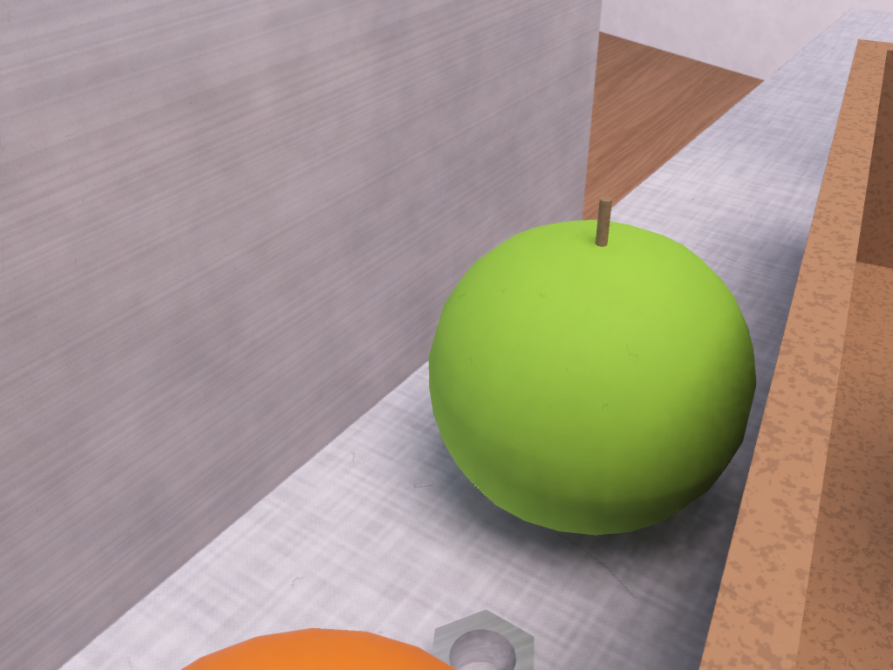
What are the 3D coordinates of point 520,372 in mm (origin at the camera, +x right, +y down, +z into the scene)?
(14, 7, 169)

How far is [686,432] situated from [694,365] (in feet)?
0.04

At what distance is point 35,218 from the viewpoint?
357 mm

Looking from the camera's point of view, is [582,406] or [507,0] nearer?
[582,406]

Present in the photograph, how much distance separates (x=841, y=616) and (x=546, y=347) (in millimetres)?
85

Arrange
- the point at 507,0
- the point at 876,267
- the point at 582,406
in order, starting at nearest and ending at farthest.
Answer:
the point at 582,406
the point at 876,267
the point at 507,0

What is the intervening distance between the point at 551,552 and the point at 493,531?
0.01 meters

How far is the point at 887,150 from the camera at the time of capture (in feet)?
0.93

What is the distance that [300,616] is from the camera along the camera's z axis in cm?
18.5

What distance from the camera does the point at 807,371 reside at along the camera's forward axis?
0.13 m

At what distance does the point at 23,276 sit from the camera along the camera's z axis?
0.36m

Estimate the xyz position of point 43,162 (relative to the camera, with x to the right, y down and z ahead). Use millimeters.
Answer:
(-162, -69, 352)

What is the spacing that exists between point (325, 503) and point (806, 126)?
323 millimetres

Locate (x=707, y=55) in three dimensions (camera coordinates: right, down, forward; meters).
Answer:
(0.864, -0.924, 2.898)

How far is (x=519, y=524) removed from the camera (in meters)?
0.21

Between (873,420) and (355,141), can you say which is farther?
(355,141)

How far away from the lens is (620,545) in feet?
0.66

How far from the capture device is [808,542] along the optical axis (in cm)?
10.3

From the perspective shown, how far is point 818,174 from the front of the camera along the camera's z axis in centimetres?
37.5

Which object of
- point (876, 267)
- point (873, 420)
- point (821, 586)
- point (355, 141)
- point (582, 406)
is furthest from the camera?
point (355, 141)

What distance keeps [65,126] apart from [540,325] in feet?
0.88

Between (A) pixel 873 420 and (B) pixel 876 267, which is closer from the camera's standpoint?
(A) pixel 873 420

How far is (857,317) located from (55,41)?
1.010ft
